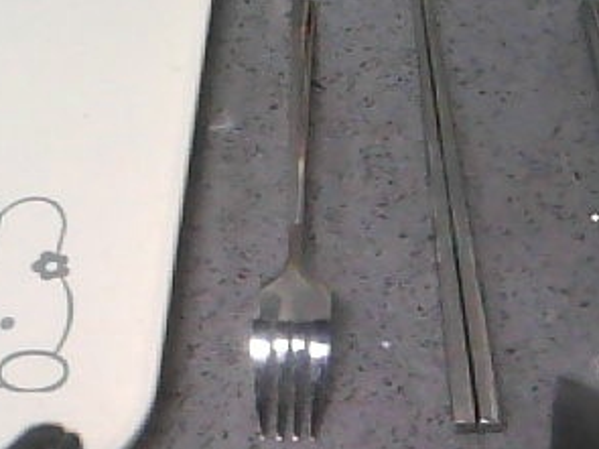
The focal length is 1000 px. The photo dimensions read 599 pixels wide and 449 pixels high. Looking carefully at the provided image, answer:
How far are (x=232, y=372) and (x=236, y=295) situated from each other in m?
0.027

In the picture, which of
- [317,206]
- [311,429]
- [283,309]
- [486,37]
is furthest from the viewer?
[486,37]

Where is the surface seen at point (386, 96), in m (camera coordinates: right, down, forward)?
(0.032, -0.047, 0.366)

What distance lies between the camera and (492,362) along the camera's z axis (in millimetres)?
303

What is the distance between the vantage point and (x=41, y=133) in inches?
13.89

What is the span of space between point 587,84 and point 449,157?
2.59 inches

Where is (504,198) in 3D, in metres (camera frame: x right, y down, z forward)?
(0.070, -0.009, 0.339)

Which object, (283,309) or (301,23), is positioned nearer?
(283,309)

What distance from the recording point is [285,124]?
358mm

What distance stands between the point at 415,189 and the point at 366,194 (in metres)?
0.017

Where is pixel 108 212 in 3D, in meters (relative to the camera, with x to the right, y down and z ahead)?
(-0.063, -0.004, 0.332)

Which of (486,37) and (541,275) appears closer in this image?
(541,275)

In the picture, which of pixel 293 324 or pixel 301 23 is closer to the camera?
pixel 293 324

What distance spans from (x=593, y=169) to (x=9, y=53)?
21.8 cm

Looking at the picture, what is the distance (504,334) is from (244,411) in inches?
3.29

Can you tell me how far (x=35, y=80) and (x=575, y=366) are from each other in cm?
21.4

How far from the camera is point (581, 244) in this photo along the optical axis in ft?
1.076

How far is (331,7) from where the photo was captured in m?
0.395

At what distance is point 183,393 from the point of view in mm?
296

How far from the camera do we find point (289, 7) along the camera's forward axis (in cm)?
39.4

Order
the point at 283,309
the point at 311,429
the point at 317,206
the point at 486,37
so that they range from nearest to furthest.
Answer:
1. the point at 311,429
2. the point at 283,309
3. the point at 317,206
4. the point at 486,37

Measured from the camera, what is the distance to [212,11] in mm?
393

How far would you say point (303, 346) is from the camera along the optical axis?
12.01 inches
